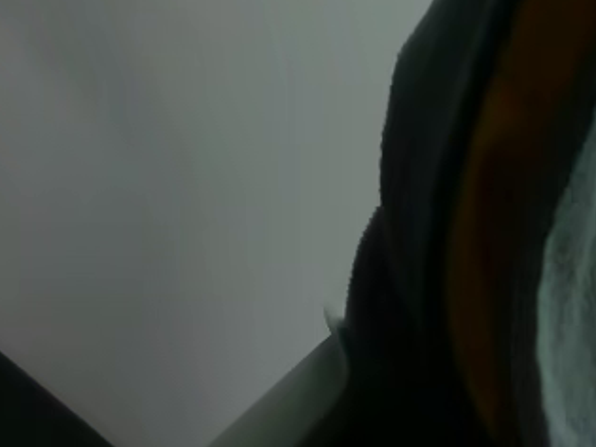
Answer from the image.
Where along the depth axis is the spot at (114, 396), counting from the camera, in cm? 64.7 cm.
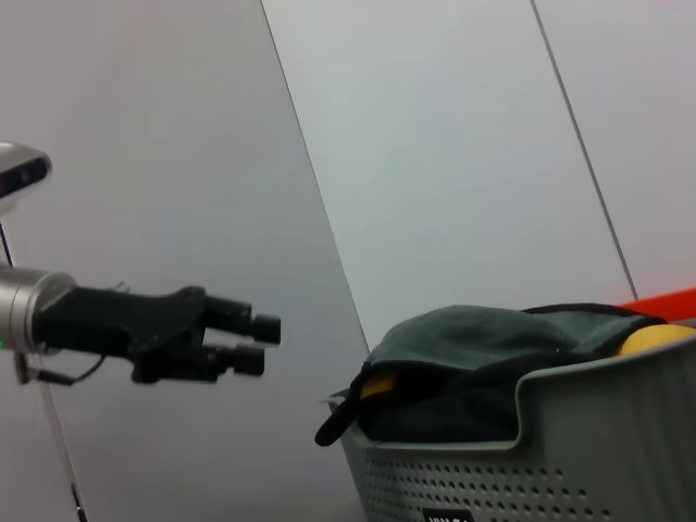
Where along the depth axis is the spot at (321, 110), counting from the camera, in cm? 82.4 cm.
